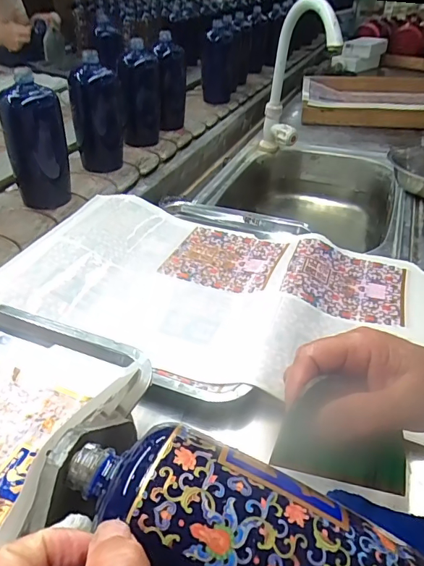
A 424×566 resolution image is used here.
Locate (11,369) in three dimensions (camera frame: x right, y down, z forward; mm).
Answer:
(-178, 76, 383)

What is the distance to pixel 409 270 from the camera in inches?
22.30

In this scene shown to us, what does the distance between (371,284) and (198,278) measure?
21.7 centimetres

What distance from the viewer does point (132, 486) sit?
0.719ft

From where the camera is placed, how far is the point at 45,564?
17.8 cm

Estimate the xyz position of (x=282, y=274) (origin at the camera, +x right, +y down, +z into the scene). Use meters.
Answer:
(0.088, -0.010, 0.539)

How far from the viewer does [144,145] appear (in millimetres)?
918

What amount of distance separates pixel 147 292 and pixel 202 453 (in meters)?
0.34

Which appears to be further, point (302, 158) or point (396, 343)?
point (302, 158)

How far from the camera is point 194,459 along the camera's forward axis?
207 mm

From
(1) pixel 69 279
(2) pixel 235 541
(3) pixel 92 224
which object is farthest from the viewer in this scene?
(3) pixel 92 224

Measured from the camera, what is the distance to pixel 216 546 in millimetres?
184

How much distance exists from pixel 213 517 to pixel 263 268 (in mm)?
399

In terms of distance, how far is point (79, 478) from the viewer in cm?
22.8

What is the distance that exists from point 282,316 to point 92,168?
531mm

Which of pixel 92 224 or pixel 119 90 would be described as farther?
pixel 119 90

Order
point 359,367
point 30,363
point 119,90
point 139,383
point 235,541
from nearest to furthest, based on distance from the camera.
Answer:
point 235,541 < point 359,367 < point 139,383 < point 30,363 < point 119,90

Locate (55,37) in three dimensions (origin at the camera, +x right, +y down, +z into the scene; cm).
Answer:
(-55.9, -87.4, 154.6)

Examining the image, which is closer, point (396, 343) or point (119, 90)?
point (396, 343)

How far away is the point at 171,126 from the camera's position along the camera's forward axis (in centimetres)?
98.7

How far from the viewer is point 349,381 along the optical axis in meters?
0.25

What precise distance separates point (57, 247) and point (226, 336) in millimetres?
257

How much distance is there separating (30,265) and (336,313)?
1.212 feet
